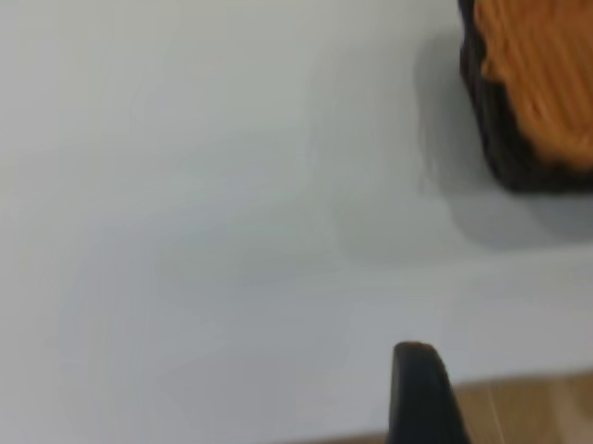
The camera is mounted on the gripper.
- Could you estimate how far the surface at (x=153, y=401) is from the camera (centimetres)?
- Close to 46 centimetres.
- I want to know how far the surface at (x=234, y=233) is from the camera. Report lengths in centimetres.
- Estimated at 51 centimetres.
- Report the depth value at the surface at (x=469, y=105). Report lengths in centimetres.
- Close to 56 centimetres.
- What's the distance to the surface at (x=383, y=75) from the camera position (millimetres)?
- It's about 574 millimetres away.
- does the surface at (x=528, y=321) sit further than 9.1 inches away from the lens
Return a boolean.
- True
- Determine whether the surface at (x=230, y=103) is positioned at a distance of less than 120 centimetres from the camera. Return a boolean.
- True
